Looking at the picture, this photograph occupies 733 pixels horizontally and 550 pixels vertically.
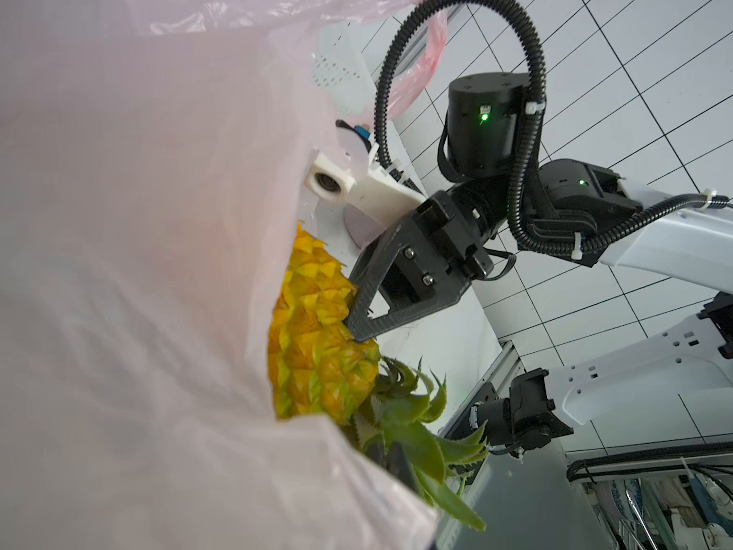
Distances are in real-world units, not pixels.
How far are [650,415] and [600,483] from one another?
175 mm

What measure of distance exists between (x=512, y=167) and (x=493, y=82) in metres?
0.059

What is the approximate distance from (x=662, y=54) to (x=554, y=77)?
16.7 centimetres

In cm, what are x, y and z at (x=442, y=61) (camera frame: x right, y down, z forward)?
(18.8, -49.0, 77.6)

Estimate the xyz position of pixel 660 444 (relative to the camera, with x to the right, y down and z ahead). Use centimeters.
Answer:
(56.9, 30.7, 59.3)

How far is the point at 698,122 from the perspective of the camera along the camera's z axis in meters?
0.516

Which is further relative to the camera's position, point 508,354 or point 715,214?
point 508,354

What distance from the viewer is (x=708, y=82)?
50.3cm

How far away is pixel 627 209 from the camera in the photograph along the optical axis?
0.241 meters

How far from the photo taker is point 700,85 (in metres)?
0.509

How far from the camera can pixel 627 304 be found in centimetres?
61.2

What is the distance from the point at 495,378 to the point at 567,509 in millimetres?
283

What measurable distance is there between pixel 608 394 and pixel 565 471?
0.434 metres

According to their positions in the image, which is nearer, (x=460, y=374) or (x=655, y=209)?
(x=655, y=209)

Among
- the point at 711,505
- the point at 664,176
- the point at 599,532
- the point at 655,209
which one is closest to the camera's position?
the point at 655,209

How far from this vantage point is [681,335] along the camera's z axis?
33.9 cm

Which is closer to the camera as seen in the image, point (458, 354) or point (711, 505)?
point (458, 354)

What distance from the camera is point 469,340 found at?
645 mm

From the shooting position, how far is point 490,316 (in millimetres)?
784

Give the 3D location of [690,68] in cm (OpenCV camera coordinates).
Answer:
(54.3, -32.5, 51.4)

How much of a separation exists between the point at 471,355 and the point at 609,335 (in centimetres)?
29.0

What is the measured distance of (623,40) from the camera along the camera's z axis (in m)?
0.566

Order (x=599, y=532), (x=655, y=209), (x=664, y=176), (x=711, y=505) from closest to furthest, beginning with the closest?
(x=655, y=209)
(x=664, y=176)
(x=599, y=532)
(x=711, y=505)
